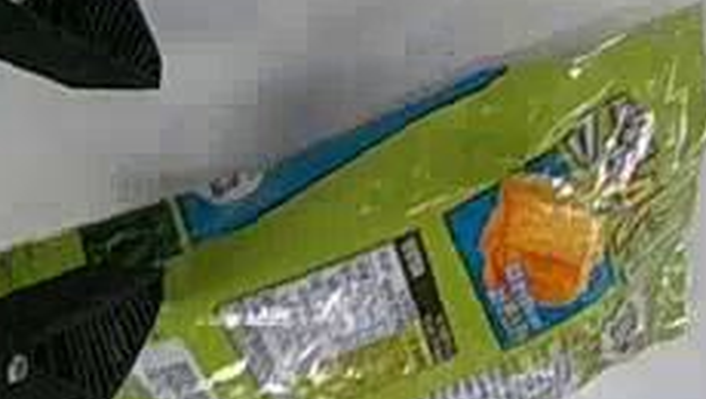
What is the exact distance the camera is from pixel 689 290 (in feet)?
1.03

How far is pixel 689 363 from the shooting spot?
0.35 meters

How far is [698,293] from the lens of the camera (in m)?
0.32

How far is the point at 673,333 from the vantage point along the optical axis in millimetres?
329

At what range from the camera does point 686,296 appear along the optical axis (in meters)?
0.32

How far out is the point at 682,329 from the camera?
12.99 inches
